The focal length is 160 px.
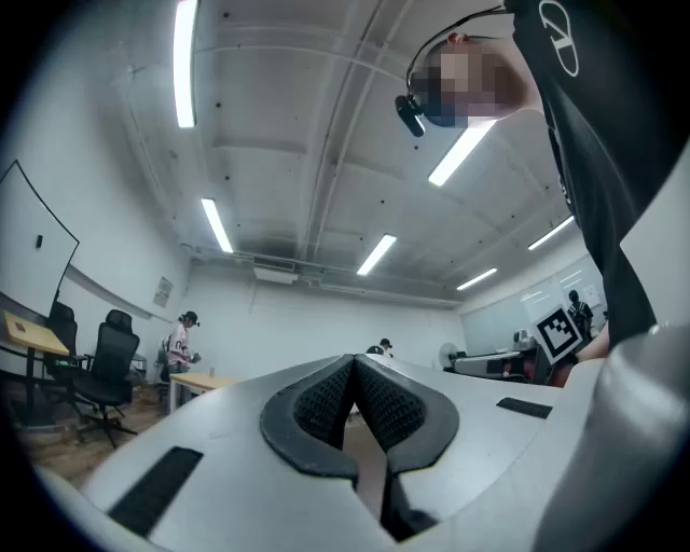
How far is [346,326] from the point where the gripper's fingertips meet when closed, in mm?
4032

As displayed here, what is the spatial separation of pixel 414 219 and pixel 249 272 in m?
4.060

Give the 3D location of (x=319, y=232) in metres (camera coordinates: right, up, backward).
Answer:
(-0.599, 0.840, -3.079)

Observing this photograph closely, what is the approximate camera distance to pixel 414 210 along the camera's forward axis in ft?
9.607

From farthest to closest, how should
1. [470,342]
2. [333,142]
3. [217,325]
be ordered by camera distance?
1. [470,342]
2. [217,325]
3. [333,142]

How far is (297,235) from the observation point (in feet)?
10.906

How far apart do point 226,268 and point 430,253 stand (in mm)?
5357

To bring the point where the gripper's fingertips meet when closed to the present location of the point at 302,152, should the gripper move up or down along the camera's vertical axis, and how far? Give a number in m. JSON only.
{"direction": "up", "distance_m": 1.687}

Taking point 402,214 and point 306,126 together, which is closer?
point 306,126

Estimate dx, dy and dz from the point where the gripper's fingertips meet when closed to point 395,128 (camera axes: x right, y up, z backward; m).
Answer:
(0.559, 1.927, -1.518)

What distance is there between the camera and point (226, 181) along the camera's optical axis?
6.609ft

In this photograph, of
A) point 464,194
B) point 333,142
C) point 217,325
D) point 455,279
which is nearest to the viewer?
point 333,142

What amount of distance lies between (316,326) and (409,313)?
9.075 feet

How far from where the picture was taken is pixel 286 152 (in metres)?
1.746

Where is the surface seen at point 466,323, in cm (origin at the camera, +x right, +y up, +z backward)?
(403.0, -169.5, -488.5)

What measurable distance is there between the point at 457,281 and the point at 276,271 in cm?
598.5

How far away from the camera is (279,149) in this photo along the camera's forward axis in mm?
1716

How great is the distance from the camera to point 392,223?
3248 mm

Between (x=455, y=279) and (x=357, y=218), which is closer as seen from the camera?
(x=357, y=218)

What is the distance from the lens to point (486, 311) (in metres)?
4.249

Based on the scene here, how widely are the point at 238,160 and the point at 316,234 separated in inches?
77.86

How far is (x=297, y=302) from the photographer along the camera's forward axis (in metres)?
3.840

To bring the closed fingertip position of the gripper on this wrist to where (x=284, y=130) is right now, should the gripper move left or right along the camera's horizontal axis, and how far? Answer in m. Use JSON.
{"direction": "left", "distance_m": 0.833}

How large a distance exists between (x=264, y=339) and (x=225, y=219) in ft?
8.645

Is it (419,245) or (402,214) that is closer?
(402,214)

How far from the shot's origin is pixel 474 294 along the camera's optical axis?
15.609ft

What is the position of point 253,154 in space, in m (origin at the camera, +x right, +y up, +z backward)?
(-1.328, 1.664, -1.747)
